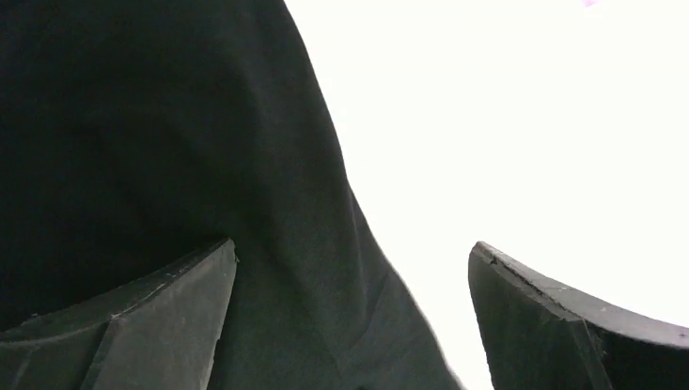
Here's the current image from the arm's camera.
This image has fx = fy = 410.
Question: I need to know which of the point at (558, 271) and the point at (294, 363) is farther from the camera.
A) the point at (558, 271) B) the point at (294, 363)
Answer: A)

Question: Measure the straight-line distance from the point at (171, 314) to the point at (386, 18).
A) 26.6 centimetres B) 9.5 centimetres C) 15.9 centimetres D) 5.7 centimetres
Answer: C)

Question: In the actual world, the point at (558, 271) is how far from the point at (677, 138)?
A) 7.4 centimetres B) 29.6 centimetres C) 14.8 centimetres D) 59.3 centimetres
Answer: B)

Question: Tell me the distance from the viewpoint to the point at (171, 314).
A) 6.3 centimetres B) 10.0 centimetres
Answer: B)

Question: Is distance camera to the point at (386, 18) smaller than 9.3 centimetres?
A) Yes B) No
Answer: B)

